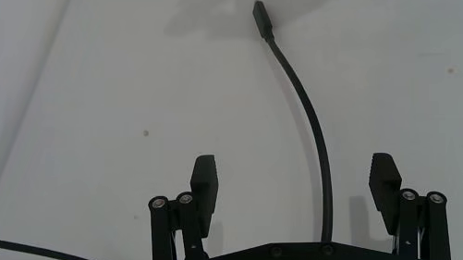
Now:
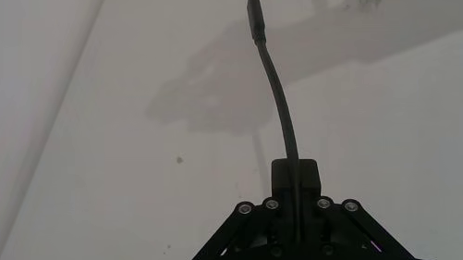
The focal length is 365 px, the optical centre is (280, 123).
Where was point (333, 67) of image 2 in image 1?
[291, 32]
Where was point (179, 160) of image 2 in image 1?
[145, 133]
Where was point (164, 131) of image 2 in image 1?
[130, 107]
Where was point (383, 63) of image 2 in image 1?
[340, 25]
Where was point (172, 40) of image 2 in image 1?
[139, 18]
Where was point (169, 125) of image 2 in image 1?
[135, 100]
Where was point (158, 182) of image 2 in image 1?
[123, 156]
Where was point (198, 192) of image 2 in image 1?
[161, 163]
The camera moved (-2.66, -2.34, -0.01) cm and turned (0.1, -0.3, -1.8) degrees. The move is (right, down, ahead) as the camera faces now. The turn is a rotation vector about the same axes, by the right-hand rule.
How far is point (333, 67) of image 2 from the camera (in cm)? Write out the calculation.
Match in image 1: (291, 32)
Lens distortion: small
With the camera's turn undone = (291, 32) rotated by (-0.1, 0.3, 1.8) degrees = (296, 33)
Shift in x = 296 − 333 = -37 px
Pixels from centre = 296 − 280 = 16 px
Depth = (focal length × move right − pixels from centre × move ahead) / shift = (365 × (-2.66) − 16 × (-0.01)) / (-37) = (-970.9 − (-0.16)) / (-37) = -970.74 / (-37) = 26.2 cm
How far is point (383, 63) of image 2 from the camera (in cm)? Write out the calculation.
Match in image 1: (340, 25)
Lens distortion: small
With the camera's turn undone = (340, 25) rotated by (-0.1, 0.3, 1.8) degrees = (345, 28)
Shift in x = 345 − 383 = -38 px
Pixels from centre = 345 − 280 = 65 px
Depth = (focal length × move right − pixels from centre × move ahead) / shift = (365 × (-2.66) − 65 × (-0.01)) / (-38) = (-970.9 − (-0.65)) / (-38) = -970.25 / (-38) = 25.5 cm
